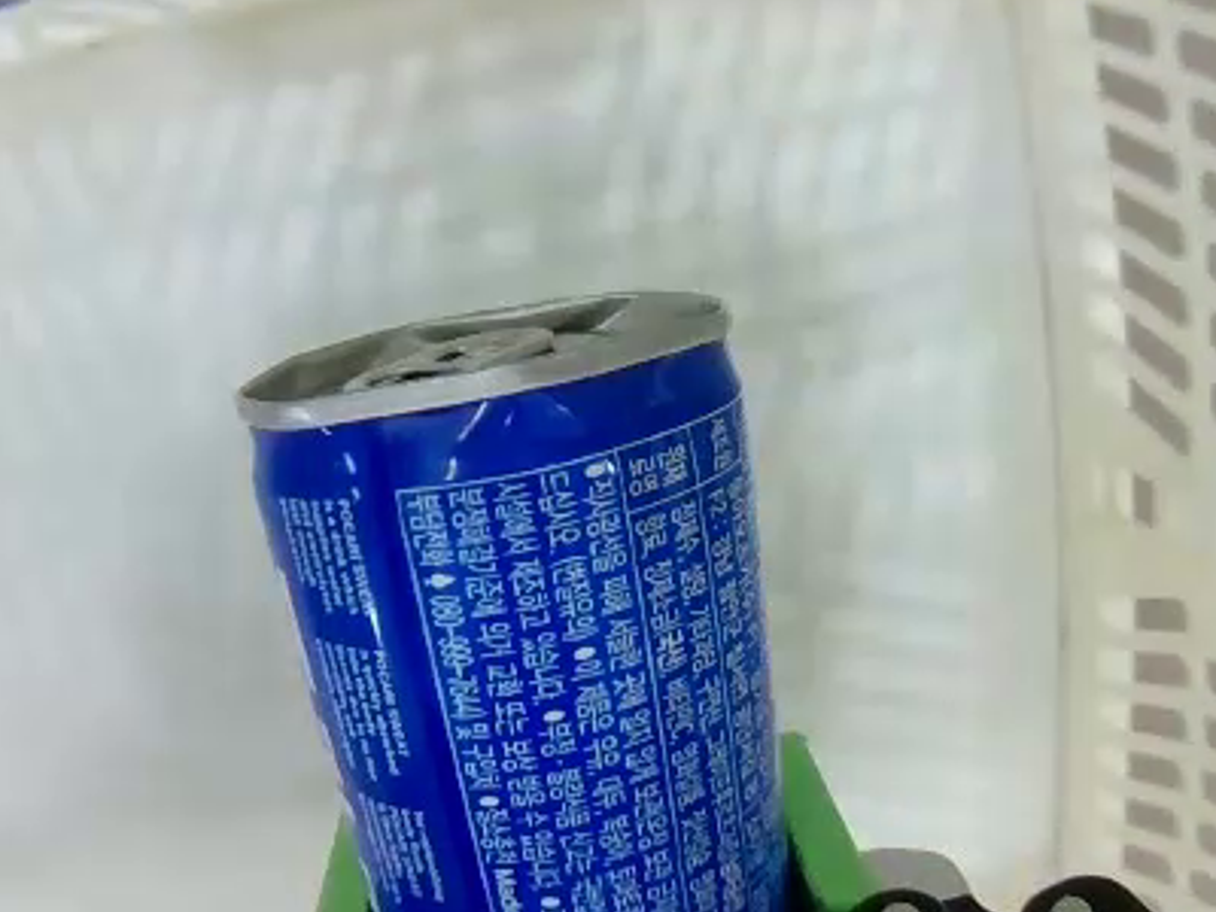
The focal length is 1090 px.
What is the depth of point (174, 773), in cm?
22.2
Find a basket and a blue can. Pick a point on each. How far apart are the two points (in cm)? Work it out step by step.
Basket: pixel (25, 83), depth ≈ 18.2 cm
Blue can: pixel (506, 500), depth ≈ 9.1 cm
Difference in the image plane ≈ 12.6 cm
Depth difference = 18.2 - 9.1 = 9.1 cm
Straight-line distance = √(difference in the image plane² + depth difference²) = √(12.6² + 9.1²) = 15.5 cm
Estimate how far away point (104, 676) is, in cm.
21.6
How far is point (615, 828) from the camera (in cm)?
9.8
